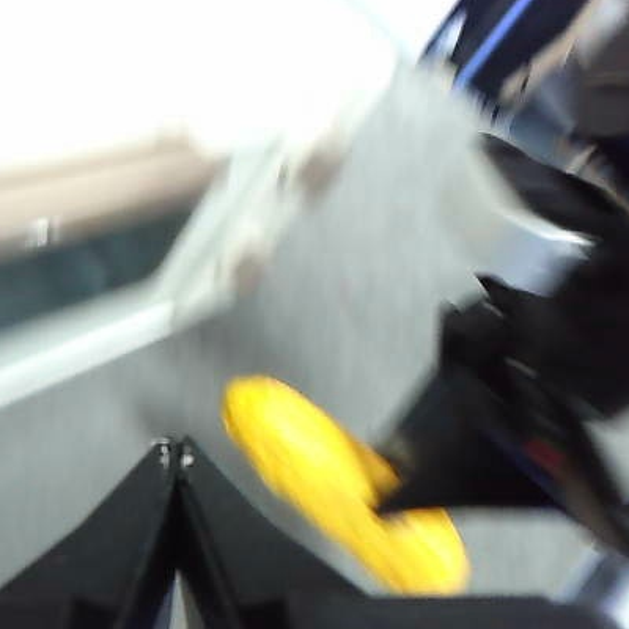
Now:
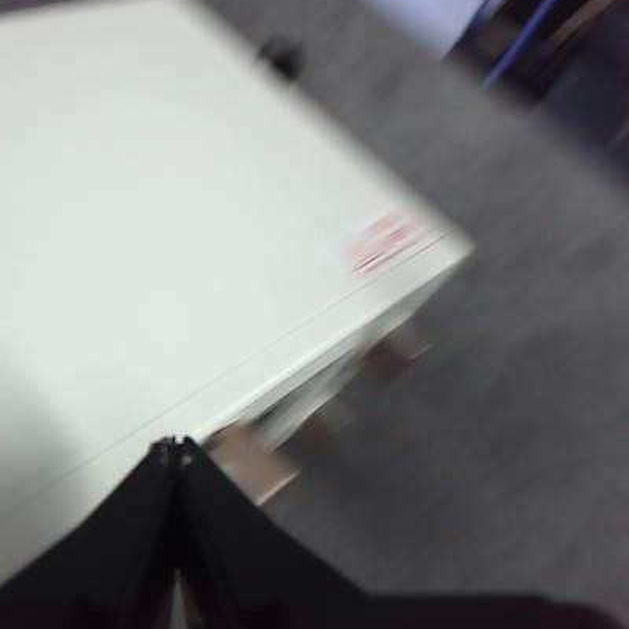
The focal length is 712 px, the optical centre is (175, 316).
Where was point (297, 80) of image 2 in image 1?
hidden
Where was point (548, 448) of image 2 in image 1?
hidden
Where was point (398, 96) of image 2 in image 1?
hidden
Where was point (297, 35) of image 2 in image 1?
hidden
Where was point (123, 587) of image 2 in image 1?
on the gripper
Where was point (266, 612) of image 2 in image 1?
on the gripper
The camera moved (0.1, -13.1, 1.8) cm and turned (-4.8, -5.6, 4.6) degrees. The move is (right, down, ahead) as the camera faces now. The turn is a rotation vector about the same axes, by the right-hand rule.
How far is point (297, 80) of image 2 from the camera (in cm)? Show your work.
Same point in image 1: hidden, so can't triangulate
Depth ≈ 74.4 cm
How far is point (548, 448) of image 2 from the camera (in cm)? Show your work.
Same point in image 1: hidden, so can't triangulate
Depth ≈ 53.8 cm
